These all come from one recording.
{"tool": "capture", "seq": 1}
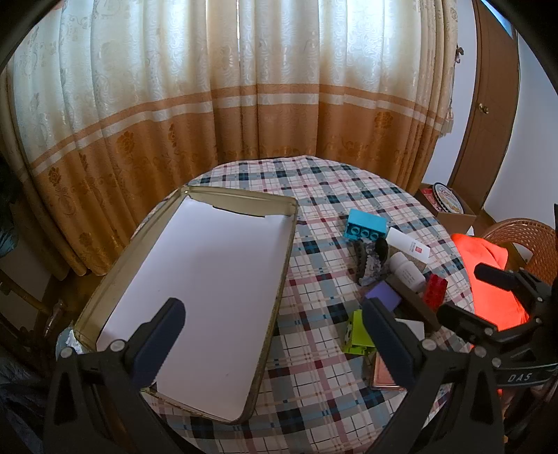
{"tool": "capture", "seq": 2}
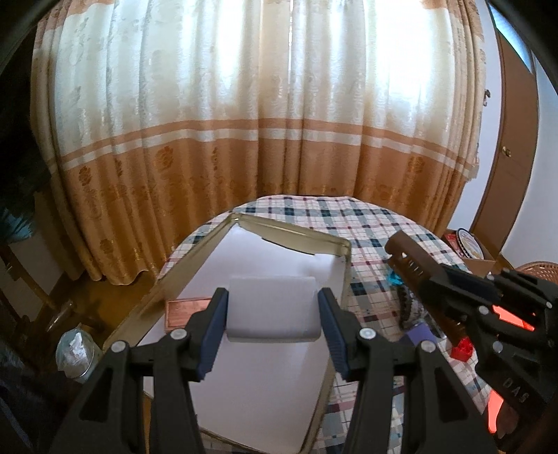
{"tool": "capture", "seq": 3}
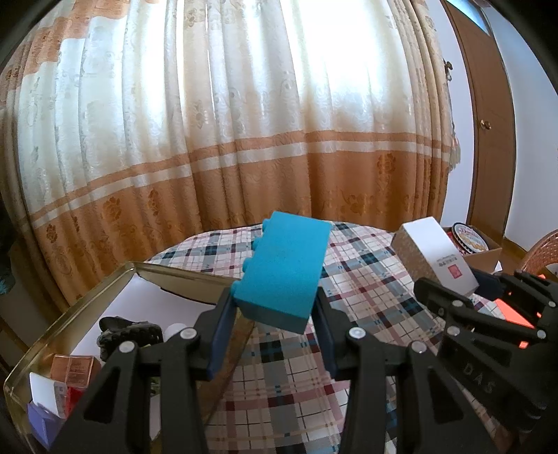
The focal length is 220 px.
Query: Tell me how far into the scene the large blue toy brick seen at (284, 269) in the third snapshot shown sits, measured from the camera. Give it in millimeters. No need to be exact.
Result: Close to 107 mm.
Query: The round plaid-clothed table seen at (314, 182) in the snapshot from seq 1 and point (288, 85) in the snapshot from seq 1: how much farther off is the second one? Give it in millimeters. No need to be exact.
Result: Point (288, 85) in the snapshot from seq 1 is 75 mm farther back.
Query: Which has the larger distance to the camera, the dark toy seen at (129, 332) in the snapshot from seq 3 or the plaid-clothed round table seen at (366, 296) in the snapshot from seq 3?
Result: Probably the plaid-clothed round table.
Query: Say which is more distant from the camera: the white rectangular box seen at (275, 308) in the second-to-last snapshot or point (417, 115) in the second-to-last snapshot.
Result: Point (417, 115) in the second-to-last snapshot is deeper.
